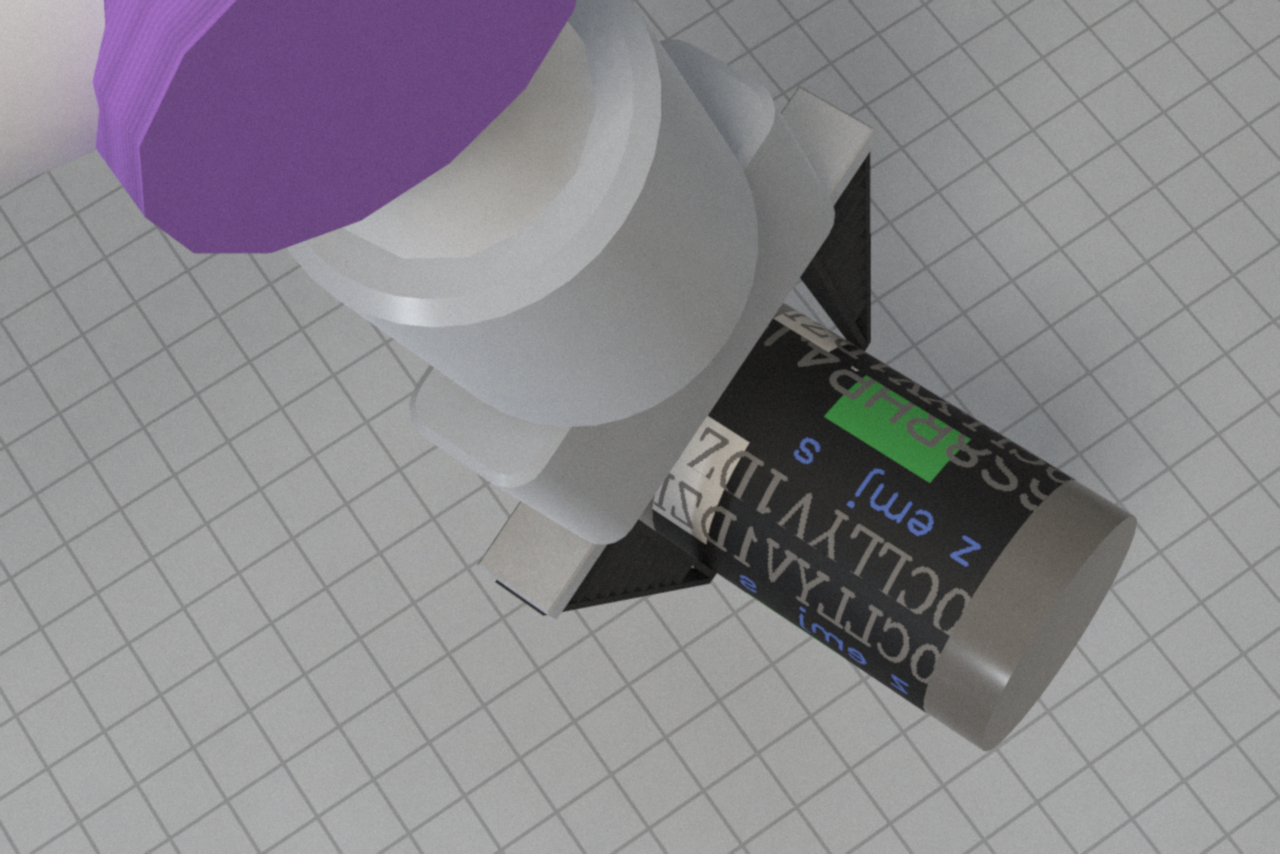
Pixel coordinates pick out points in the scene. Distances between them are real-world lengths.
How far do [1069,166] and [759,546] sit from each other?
0.30m

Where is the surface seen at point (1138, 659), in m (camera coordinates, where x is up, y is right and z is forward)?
(-0.070, 0.151, 0.679)

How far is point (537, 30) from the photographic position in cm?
24.2

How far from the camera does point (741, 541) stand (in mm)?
489

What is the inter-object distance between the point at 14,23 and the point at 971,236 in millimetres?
552

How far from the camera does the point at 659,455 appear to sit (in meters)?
0.40

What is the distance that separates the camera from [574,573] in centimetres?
41.4

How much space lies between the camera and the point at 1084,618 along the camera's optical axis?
19.84 inches

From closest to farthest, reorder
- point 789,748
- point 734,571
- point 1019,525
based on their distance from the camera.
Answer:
point 1019,525 < point 734,571 < point 789,748

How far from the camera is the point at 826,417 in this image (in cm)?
48.2

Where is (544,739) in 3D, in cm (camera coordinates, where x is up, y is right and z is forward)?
(-9.4, -2.9, 67.5)

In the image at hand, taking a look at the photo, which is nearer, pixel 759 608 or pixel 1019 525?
pixel 1019 525

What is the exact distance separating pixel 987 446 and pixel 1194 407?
247 mm

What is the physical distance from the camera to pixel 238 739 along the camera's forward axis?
2.222 ft

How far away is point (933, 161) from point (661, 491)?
0.28 metres

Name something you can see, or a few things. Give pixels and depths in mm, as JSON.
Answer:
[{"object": "bottle", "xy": [893, 528], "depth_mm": 471}]

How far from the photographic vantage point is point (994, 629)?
1.516ft

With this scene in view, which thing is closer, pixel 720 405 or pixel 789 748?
pixel 720 405
